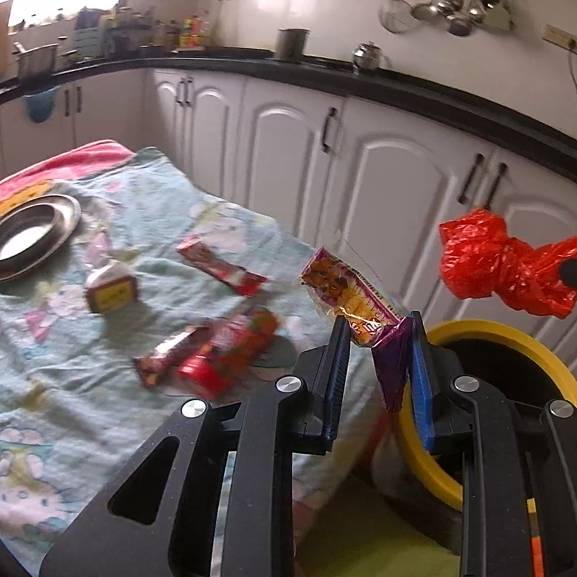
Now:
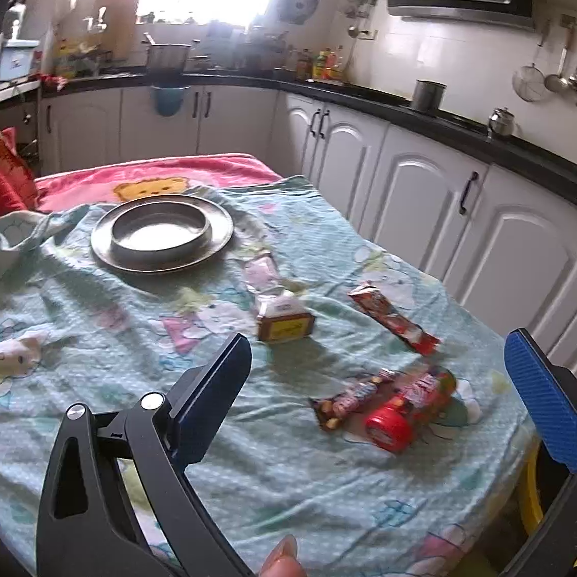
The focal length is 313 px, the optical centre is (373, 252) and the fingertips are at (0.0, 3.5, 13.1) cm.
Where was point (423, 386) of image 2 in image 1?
[233, 328]
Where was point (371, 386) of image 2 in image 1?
[185, 336]
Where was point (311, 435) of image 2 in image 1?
[137, 394]
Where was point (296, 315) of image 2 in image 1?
[117, 280]
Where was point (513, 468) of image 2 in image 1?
[360, 407]
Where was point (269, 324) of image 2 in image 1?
[94, 294]
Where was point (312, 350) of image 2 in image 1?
[138, 311]
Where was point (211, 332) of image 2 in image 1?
[59, 316]
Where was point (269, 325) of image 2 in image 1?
[94, 295]
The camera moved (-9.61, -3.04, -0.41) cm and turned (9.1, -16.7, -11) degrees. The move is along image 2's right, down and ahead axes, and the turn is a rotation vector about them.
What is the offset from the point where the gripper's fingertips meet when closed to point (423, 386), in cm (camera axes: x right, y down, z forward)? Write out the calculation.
Match in image 1: (233, 328)
Lens distortion: too large to triangulate
Depth by eye ~ 23.8 cm
Right of the camera ~ 4.1 cm
Down from the camera ~ 11.0 cm
From the fingertips = (right, down, depth) - fingertips = (4.1, 11.0, 23.8) - (0.0, 3.5, 13.1) = (4.1, 7.5, 10.7) cm
If I closed now, would that point be between the fingertips? no
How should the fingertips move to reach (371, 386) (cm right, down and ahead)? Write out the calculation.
Match in image 1: (185, 336)
Lens distortion: too large to triangulate
Depth by eye ~ 23.5 cm
Right of the camera ~ -0.1 cm
Down from the camera ~ 10.7 cm
From the fingertips = (right, down, depth) - fingertips = (-0.1, 10.7, 23.5) - (0.0, 3.5, 13.1) = (-0.1, 7.2, 10.4) cm
If I closed now, would that point be between the fingertips? no
